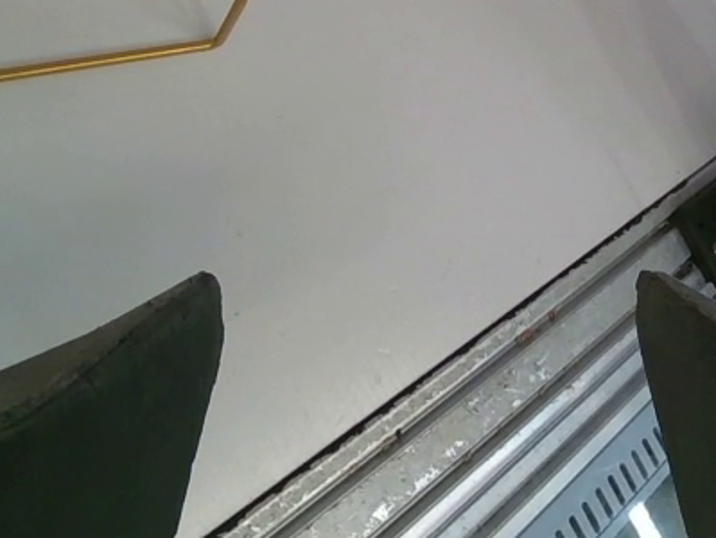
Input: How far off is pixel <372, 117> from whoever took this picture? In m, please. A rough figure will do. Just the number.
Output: 0.35
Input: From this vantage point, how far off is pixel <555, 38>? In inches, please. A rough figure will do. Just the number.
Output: 17
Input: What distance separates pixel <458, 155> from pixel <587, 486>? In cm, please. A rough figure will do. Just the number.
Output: 19
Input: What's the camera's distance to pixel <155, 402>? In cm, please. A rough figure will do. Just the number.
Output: 12
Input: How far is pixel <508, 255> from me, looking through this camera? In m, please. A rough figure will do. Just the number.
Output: 0.37
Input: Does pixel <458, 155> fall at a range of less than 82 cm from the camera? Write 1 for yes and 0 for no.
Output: 1
